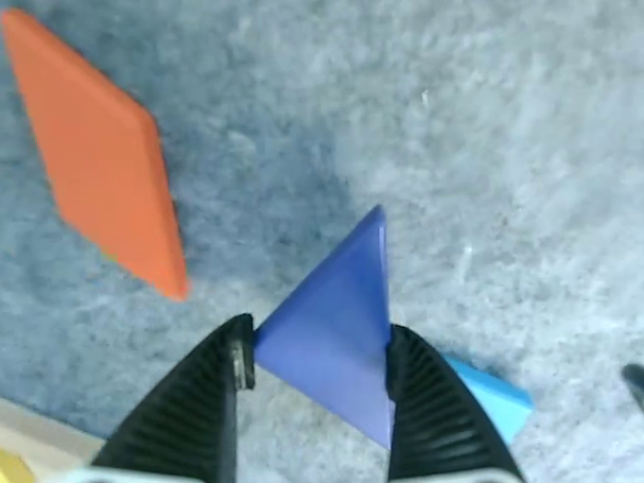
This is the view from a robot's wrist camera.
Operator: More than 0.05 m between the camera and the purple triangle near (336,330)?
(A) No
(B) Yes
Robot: B
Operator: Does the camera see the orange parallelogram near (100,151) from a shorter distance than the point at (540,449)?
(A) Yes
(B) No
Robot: A
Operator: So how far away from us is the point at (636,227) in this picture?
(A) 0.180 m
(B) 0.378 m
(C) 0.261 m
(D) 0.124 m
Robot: D
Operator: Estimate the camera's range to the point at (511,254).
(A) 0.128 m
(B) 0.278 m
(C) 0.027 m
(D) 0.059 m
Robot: A
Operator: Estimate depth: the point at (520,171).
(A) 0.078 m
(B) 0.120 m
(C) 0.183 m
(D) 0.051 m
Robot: B
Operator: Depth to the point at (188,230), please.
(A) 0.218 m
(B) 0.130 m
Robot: B
